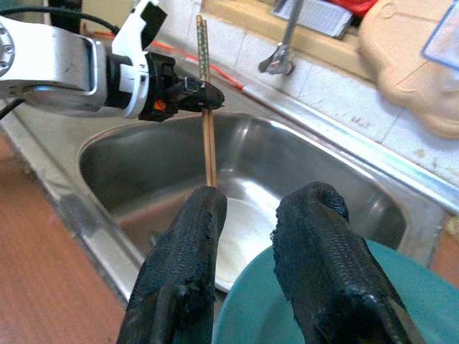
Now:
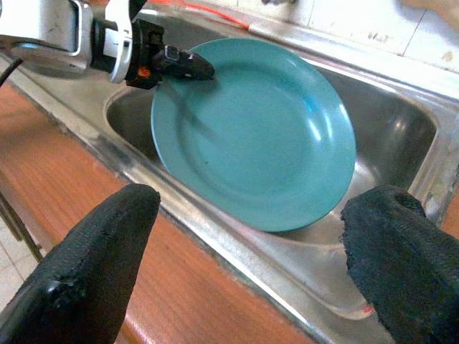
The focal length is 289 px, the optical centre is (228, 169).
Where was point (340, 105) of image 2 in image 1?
hidden
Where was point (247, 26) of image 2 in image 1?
[241, 87]
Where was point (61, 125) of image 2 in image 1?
[26, 165]
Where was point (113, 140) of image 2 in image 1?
[79, 192]
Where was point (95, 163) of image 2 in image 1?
[51, 217]
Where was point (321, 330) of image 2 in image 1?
out of view
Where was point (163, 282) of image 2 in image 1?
out of view
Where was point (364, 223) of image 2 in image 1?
on the gripper
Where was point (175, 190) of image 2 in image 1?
[133, 263]
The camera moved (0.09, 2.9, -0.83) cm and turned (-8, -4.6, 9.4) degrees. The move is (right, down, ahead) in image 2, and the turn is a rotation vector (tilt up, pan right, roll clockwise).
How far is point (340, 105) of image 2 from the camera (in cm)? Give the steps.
In image 1: hidden, so can't triangulate
Depth by eye ≈ 33.8 cm
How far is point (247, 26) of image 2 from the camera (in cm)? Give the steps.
In image 1: (241, 87)
Lens distortion: small
With the camera's turn undone = (241, 87) rotated by (8, 4.6, -9.4) degrees = (248, 38)
Parallax in y = 38 − 26 = 12 px
Pixels from centre = 38 − 169 = -131 px
Depth = (focal length × move down − pixels from centre × move ahead) / parallax = (289 × 2.9 − (-131) × (-0.83)) / 12 = (838.1 − 108.73) / 12 = 729.37 / 12 = 60.8 cm
